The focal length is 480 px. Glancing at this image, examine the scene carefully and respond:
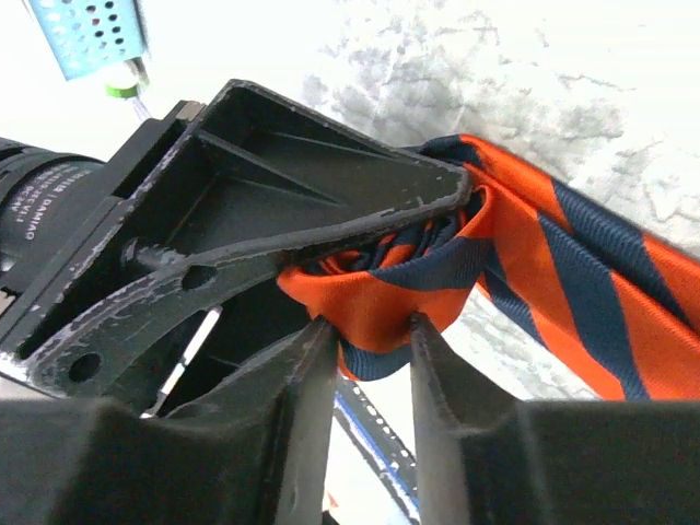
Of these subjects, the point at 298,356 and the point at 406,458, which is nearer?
the point at 298,356

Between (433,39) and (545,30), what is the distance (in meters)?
0.042

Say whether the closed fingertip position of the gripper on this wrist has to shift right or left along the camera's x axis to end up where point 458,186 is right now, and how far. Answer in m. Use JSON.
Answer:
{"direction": "right", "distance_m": 0.024}

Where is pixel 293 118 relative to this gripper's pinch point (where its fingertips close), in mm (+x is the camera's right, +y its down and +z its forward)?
(-25, -63, 2)

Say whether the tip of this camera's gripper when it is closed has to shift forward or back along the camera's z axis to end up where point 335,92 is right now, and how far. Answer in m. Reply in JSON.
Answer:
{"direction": "forward", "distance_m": 0.060}

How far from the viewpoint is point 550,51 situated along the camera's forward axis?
0.362 ft

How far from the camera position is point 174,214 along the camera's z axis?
0.142 meters

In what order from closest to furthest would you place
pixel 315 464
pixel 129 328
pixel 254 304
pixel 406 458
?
pixel 315 464
pixel 129 328
pixel 254 304
pixel 406 458

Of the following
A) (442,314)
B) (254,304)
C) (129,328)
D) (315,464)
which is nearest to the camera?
(315,464)

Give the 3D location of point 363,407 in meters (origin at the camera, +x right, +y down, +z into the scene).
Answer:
(0.012, 0.121, 0.398)

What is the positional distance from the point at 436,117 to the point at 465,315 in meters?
0.084

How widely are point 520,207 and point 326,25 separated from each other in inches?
4.56

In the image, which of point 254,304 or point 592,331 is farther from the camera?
point 254,304

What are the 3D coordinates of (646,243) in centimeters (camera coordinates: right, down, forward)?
(7.0, -0.5, 10.6)

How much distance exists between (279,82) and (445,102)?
133mm

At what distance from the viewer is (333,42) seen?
194 millimetres

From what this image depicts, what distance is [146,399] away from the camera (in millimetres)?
162

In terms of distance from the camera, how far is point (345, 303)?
0.413 ft

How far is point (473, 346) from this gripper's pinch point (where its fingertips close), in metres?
0.073

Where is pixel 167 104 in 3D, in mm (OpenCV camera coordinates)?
(-200, -175, 542)

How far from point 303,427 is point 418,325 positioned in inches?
1.85

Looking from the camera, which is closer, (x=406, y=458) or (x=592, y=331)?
(x=592, y=331)

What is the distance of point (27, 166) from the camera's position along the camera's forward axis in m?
0.164

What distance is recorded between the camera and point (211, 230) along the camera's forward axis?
0.143 metres

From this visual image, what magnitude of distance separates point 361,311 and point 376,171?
0.045 metres

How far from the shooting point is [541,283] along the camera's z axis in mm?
136

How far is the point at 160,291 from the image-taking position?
12.0 centimetres
